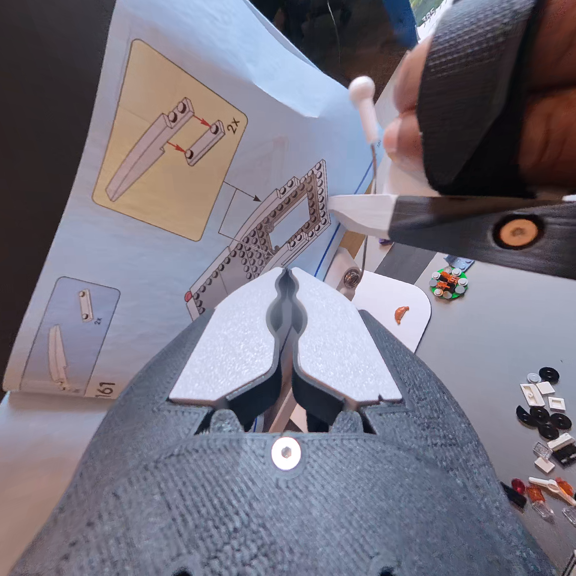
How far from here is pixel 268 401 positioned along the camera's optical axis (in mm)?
74

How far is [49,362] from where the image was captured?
9.5 cm

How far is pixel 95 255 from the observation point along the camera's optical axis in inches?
3.75

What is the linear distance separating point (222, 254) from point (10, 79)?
0.086 metres

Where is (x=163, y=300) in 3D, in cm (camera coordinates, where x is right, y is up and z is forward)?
(-5.6, -0.6, 10.9)

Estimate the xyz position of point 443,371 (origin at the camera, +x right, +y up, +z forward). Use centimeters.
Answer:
(15.3, -8.2, 23.7)

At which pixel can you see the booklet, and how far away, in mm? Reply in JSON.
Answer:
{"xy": [174, 193], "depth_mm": 103}

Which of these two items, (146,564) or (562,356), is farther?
(562,356)

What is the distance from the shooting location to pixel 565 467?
17.7 cm

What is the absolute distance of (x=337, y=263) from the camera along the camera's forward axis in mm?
146

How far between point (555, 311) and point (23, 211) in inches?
13.14

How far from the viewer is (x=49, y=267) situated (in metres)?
0.089

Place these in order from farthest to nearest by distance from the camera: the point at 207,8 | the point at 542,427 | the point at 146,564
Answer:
the point at 542,427, the point at 207,8, the point at 146,564

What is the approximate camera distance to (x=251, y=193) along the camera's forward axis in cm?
11.6

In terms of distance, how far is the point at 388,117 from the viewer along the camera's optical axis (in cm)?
33.1

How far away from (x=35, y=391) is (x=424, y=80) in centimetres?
17.4

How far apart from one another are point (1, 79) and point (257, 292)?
0.107 meters

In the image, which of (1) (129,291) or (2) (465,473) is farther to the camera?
(1) (129,291)
